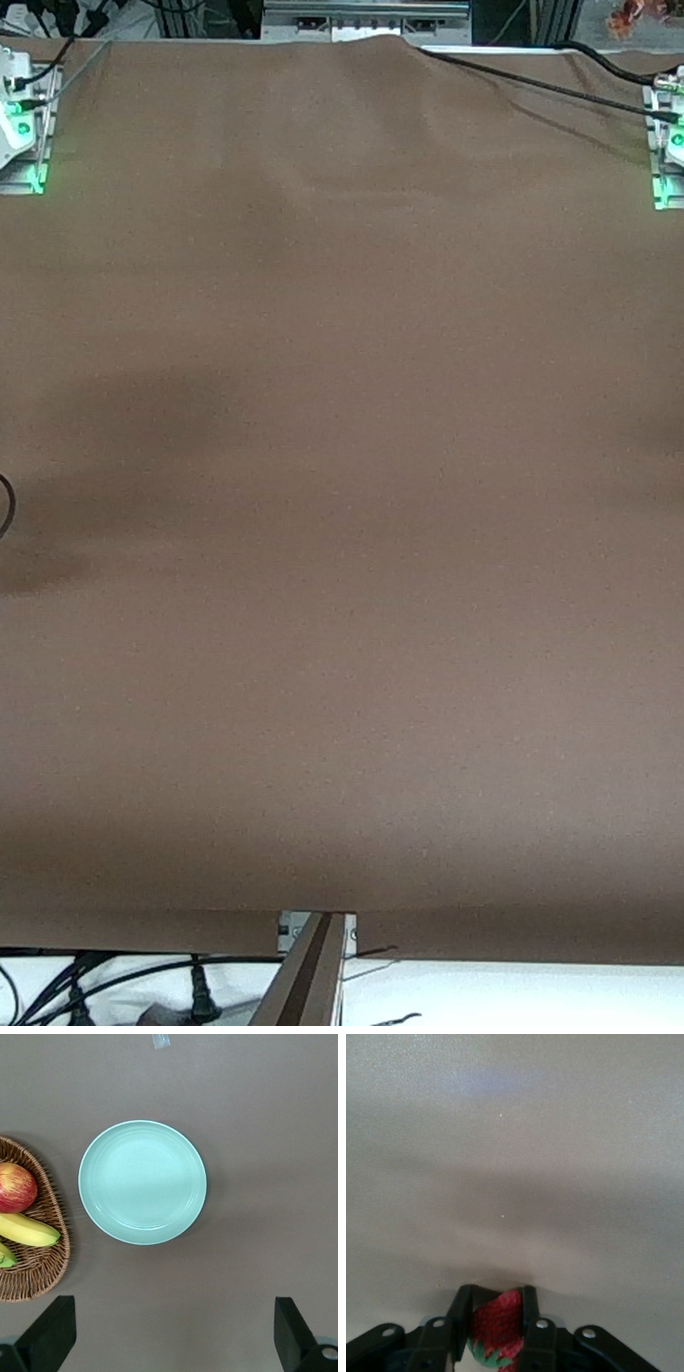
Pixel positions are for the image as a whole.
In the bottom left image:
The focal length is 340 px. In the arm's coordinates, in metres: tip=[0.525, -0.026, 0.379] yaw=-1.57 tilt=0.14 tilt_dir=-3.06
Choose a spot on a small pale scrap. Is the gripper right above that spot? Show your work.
Small pale scrap: pixel (161, 1037)
Going straight down, the gripper lands at: (187, 1162)
Gap right in the image ≈ -0.035 m
Gap up in the image ≈ 0.186 m
Image right, in the arm's axes = (cos(yaw), sin(yaw)) = (cos(-1.57), sin(-1.57)) = (0.001, -1.000)
Image up, in the arm's axes = (-sin(yaw), cos(yaw)) = (1.000, 0.001)
Move = gap right · image right + gap up · image up = -0.035 · (0.001, -1.000) + 0.186 · (1.000, 0.001) = (0.186, 0.035) m
Goal = tip + move = (0.525, -0.026) + (0.186, 0.035) = (0.711, 0.009) m
Distance to move = √(0.186² + 0.035²) = 0.189 m
Lined up (within 0.02 m)? 0.189 ≥ 0.02, so no
